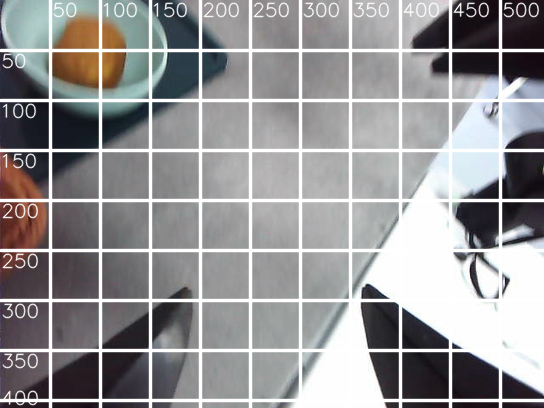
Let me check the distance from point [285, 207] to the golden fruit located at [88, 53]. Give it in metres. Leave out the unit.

0.219

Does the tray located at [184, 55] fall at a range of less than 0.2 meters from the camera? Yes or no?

No.

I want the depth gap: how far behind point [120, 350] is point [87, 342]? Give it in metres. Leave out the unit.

0.188

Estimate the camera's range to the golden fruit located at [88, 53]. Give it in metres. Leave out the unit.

0.316

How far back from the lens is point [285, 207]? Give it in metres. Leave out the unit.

0.392

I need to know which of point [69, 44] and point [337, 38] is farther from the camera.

point [337, 38]

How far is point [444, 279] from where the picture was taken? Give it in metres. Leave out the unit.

0.440

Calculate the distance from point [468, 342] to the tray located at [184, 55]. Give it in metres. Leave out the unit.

0.433

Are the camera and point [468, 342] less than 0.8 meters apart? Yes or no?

Yes.

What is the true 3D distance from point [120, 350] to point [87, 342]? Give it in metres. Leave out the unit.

0.223

